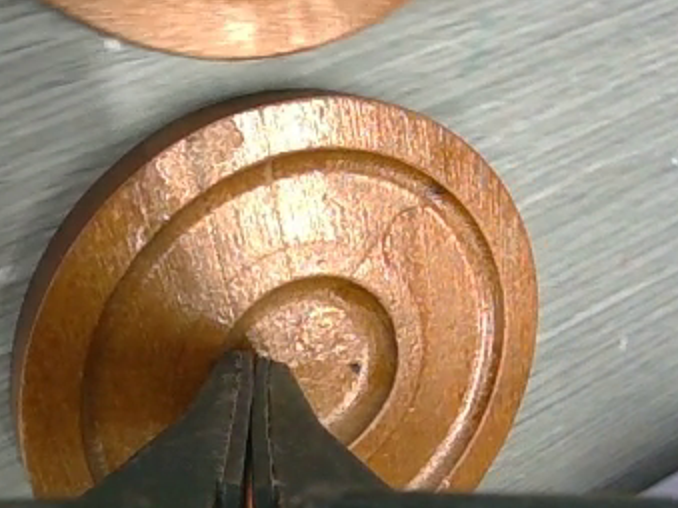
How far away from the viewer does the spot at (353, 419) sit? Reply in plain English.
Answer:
The camera sees the spot at (353, 419) at a depth of 15.5 centimeters.
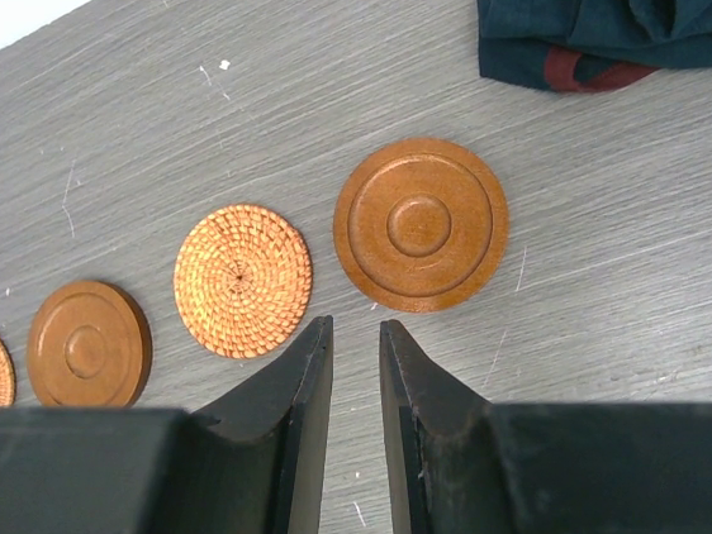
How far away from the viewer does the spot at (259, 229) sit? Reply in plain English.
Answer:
The camera sees the spot at (259, 229) at a depth of 34.5 centimeters.
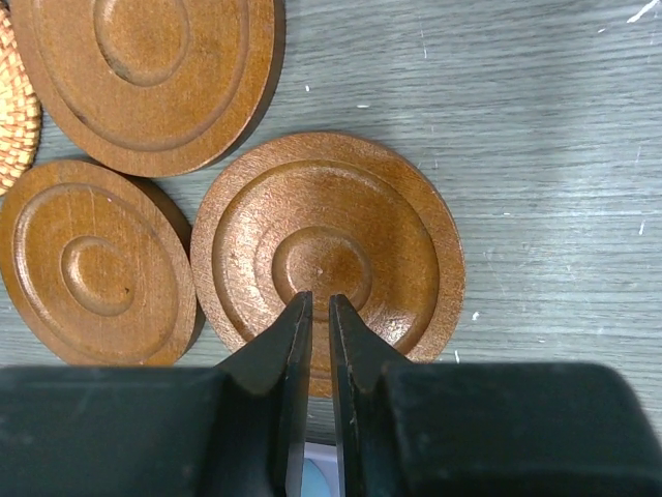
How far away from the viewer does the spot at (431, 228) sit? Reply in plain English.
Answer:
The camera sees the spot at (431, 228) at a depth of 14.2 centimeters.
